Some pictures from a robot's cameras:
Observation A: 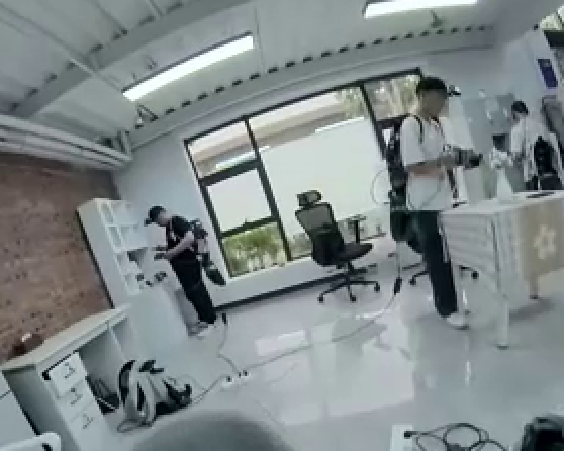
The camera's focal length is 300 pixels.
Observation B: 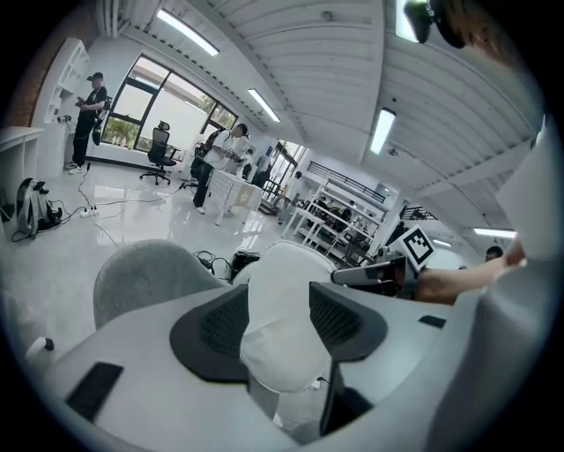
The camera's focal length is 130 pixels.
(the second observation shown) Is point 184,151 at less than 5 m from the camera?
Yes.
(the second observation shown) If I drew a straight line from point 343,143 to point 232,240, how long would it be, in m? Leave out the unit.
3.53
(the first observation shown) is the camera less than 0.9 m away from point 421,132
No.
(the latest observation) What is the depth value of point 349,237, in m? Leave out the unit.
3.42
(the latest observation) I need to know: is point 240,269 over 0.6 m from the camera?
Yes.
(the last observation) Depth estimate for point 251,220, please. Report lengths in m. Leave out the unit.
2.96
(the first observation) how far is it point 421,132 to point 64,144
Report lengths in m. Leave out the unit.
2.96
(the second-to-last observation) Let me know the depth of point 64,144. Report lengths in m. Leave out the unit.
2.56
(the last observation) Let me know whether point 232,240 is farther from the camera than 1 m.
Yes.
